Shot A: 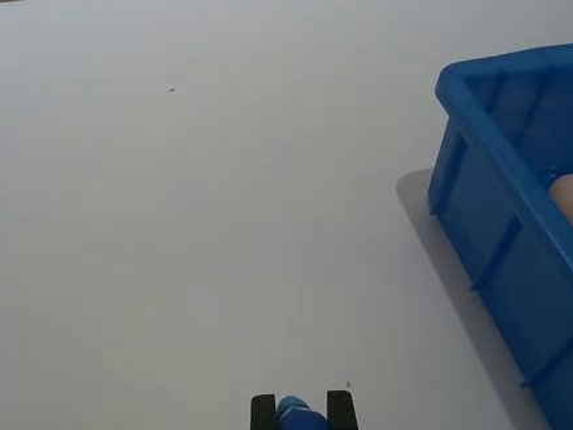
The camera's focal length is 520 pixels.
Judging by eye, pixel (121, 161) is twenty-seven centimetres from the camera.
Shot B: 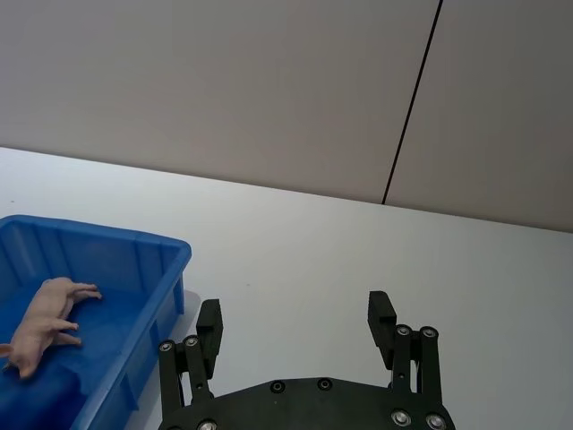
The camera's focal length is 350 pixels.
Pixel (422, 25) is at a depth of forty-two centimetres.
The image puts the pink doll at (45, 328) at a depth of twenty-eight centimetres.
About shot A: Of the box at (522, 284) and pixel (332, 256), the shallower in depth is the box at (522, 284).
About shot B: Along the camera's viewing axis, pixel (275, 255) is forty-three centimetres out.
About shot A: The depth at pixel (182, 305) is twenty-two centimetres.
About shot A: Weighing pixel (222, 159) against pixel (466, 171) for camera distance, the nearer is pixel (466, 171).
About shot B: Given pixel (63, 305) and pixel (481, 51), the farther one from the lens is pixel (481, 51).
